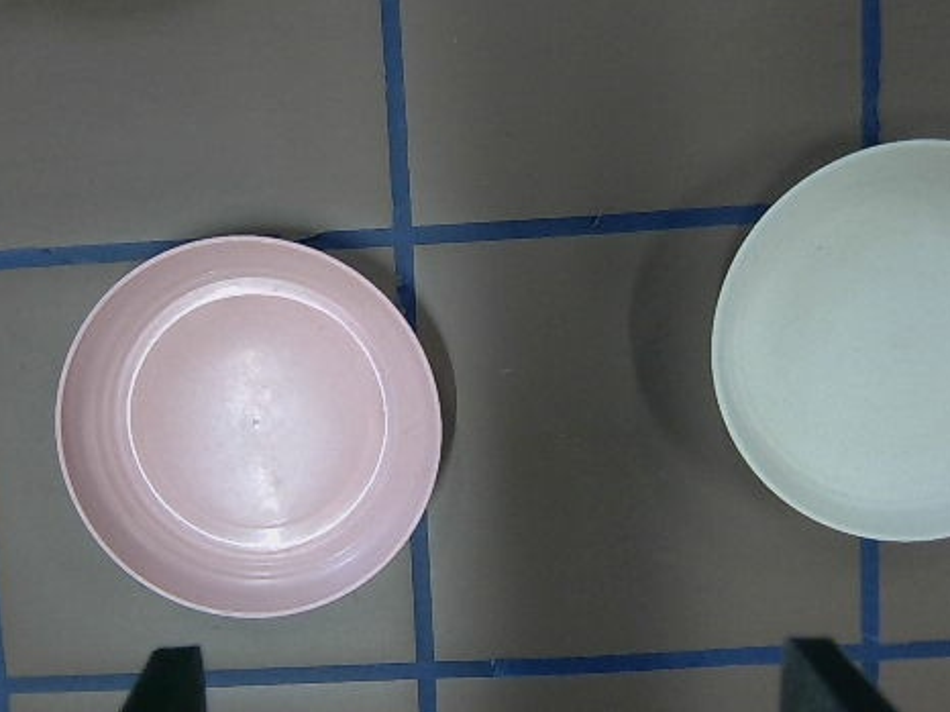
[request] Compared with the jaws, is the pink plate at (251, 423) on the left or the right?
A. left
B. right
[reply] A. left
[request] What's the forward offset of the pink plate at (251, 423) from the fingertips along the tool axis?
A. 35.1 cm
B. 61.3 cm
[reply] A. 35.1 cm
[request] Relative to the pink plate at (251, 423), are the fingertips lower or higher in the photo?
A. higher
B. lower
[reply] B. lower
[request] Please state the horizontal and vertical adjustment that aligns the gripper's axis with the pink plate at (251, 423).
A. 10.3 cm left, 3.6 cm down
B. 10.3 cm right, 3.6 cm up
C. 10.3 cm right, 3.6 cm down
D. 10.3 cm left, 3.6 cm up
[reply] A. 10.3 cm left, 3.6 cm down
